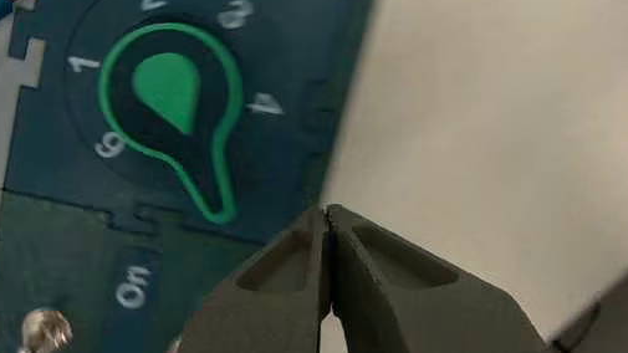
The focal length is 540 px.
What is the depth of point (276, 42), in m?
0.185
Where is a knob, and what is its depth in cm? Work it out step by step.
Position in the image: (169, 95)
Edge pixels: (150, 156), (237, 64)
Apparent span = sqrt((237 - 150)^2 + (156 - 64)^2) = 127 px
Actual span ≈ 3.9 cm
Distance from the camera = focal length * actual span / apparent span = 540 * 3.9 / 127 = 16.6 cm
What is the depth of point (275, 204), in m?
0.196
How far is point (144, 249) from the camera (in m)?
0.194
